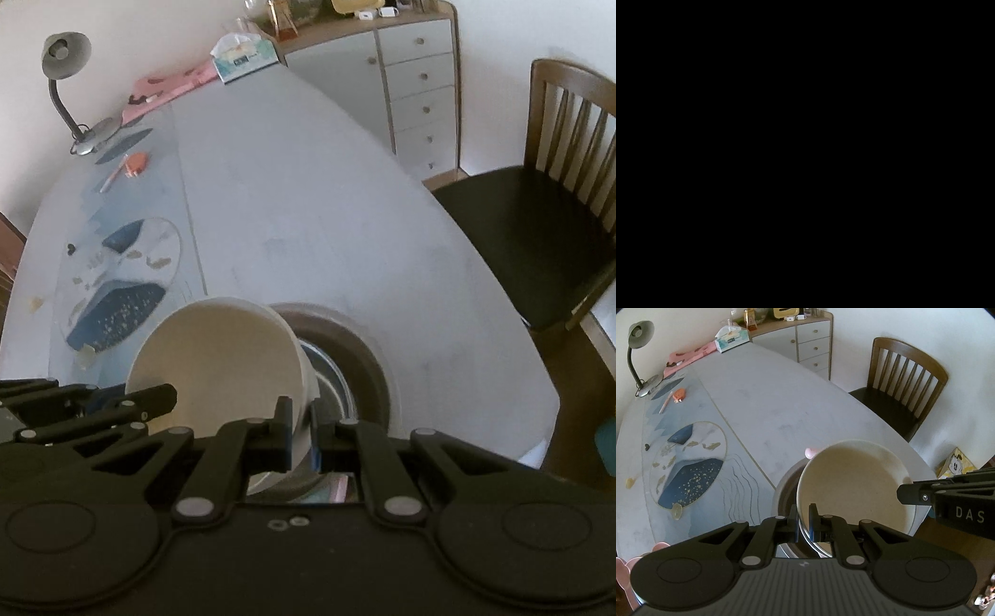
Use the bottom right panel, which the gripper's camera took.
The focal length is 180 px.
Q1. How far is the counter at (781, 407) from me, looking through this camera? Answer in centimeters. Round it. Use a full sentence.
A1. From the lens, the counter at (781, 407) is about 41 centimeters away.

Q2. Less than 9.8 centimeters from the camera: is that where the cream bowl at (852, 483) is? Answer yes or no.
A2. No.

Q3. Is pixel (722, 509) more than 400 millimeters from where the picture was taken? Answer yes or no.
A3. No.

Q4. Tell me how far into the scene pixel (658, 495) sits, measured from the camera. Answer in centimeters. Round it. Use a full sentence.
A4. Along the camera's viewing axis, pixel (658, 495) is 30 centimeters out.

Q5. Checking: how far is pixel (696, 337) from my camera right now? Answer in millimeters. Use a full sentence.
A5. The camera is separated from pixel (696, 337) by 731 millimeters.

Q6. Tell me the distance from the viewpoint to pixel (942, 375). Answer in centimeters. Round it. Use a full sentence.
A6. Pixel (942, 375) lies at roughly 55 centimeters from the camera.

